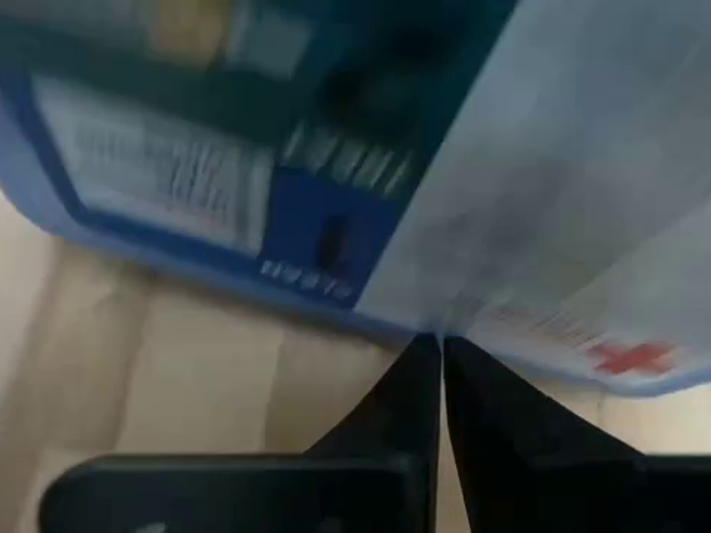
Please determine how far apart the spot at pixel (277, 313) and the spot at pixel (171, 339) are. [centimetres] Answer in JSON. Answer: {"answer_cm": 3.0}
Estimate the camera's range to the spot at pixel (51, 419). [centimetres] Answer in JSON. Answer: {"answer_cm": 13.2}
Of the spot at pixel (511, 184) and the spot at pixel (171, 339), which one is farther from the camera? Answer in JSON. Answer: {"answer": "spot at pixel (171, 339)"}
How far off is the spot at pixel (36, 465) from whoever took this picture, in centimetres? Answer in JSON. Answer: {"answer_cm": 12.8}
